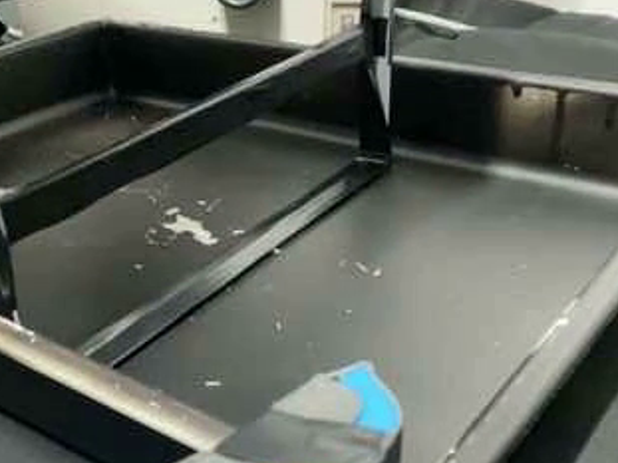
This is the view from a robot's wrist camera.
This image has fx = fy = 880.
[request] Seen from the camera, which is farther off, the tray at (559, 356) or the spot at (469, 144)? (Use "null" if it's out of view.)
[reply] The spot at (469, 144).
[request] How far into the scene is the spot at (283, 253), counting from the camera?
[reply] 35.4 cm.
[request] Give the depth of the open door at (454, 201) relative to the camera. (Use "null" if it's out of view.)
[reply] null
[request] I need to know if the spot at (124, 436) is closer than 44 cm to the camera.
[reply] Yes.
